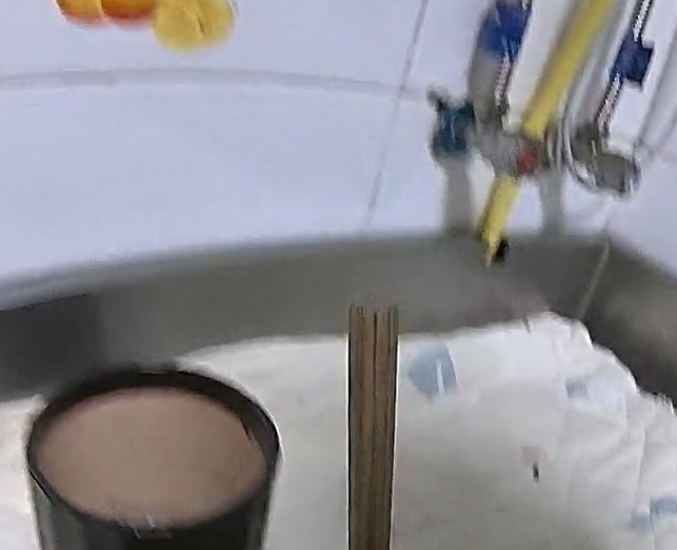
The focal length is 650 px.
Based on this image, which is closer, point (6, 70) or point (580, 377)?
point (6, 70)

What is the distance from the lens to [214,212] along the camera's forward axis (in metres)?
0.397

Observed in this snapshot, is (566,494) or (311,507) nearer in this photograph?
(311,507)

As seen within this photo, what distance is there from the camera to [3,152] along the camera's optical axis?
0.988ft

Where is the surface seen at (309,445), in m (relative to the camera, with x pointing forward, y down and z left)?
(0.418, 0.112, 0.020)

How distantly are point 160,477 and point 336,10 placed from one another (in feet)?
0.936

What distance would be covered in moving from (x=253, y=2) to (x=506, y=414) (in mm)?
352

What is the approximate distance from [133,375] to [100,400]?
19 millimetres

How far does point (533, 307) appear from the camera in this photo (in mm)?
610

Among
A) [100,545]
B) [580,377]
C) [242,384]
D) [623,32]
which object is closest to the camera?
[100,545]

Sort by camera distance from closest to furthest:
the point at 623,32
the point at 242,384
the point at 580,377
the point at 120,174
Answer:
the point at 120,174, the point at 242,384, the point at 623,32, the point at 580,377

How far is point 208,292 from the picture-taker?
1.274 ft

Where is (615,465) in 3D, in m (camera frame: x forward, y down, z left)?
(0.459, 0.141, -0.218)

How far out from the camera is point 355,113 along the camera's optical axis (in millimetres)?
423

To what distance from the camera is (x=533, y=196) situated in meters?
0.574

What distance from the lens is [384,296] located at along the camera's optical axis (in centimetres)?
48.2

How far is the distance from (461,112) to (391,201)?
0.278ft

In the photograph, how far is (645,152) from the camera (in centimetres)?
60.6

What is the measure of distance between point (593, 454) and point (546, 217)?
0.236 m

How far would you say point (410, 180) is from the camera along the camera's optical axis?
0.479m

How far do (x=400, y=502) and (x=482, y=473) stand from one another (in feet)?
0.239

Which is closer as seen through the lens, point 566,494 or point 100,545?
point 100,545

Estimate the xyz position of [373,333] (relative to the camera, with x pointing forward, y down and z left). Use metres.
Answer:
(0.101, 0.009, -0.005)
